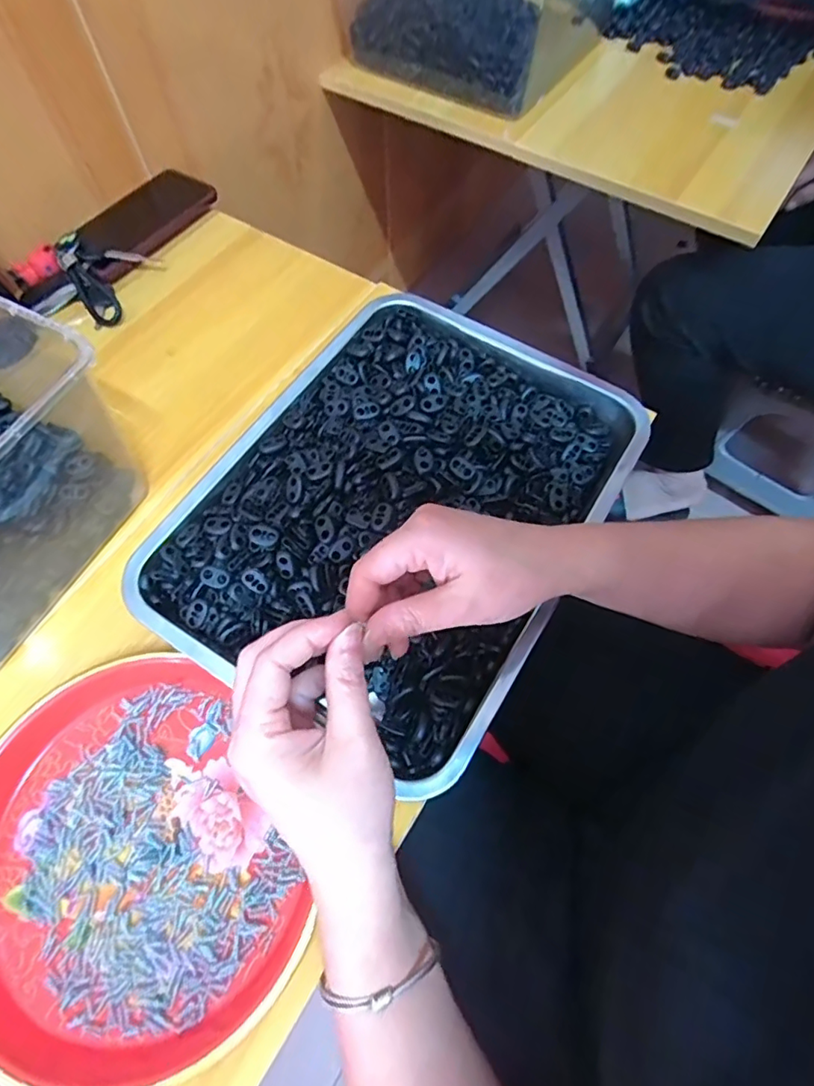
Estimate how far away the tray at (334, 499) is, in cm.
39.6
